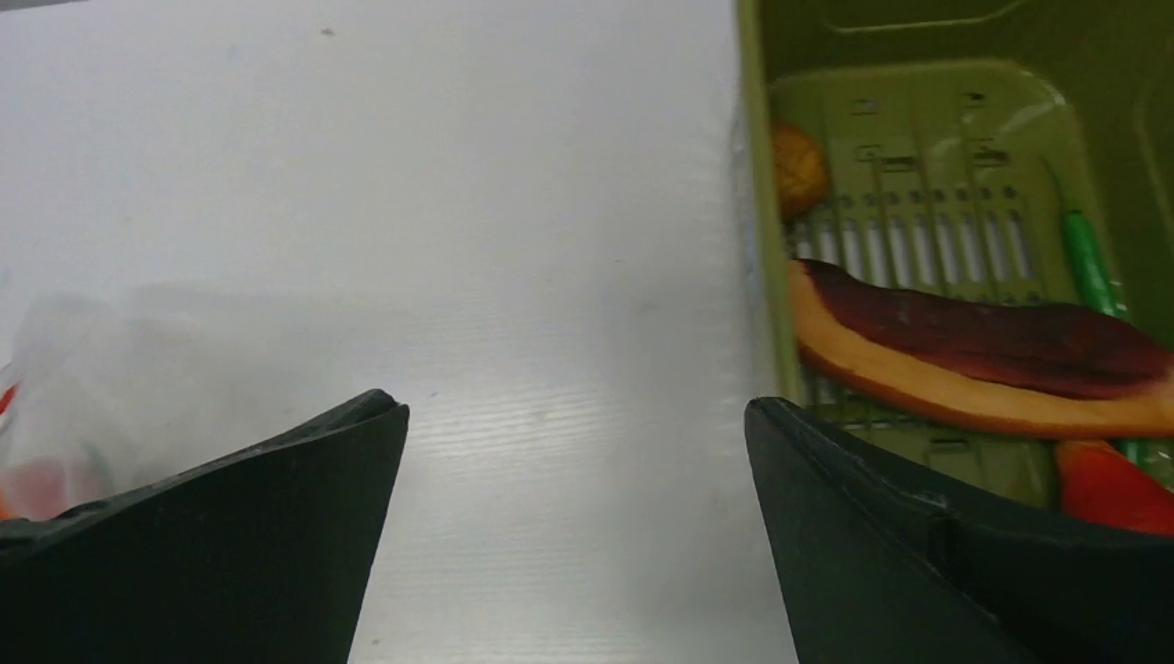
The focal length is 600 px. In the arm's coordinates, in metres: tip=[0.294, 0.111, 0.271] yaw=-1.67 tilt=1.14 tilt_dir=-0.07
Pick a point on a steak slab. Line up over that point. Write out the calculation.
Steak slab: pixel (968, 353)
Going straight down, the gripper lands at: (607, 457)
Offset right in the image ≈ 0.215 m
Offset up in the image ≈ 0.056 m
Image right, in the arm's axes = (cos(yaw), sin(yaw)) = (cos(-1.67), sin(-1.67)) = (-0.099, -0.995)
Image up, in the arm's axes = (-sin(yaw), cos(yaw)) = (0.995, -0.099)
Move = offset right × image right + offset up × image up = 0.215 × (-0.099, -0.995) + 0.056 × (0.995, -0.099) = (0.034, -0.219) m
Target = tip + move = (0.294, 0.111) + (0.034, -0.219) = (0.328, -0.108) m
Distance to move = √(0.034² + (-0.219)²) = 0.222 m
Lined up before moving (within 0.02 m)? 0.222 ≥ 0.02, so no
